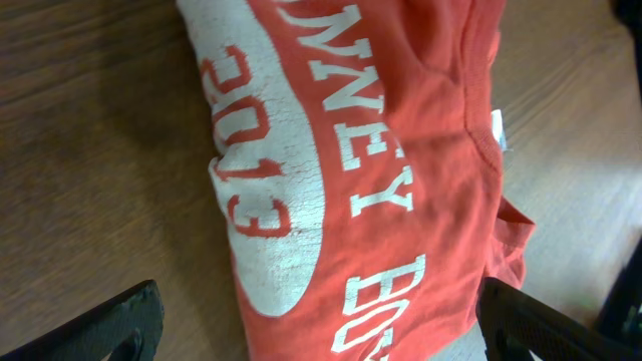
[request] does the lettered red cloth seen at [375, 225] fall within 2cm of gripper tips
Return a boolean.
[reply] false
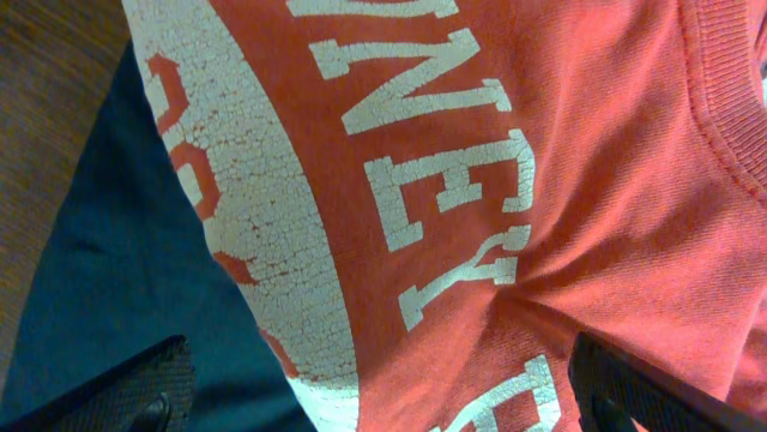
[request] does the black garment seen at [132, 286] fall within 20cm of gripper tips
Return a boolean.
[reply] true
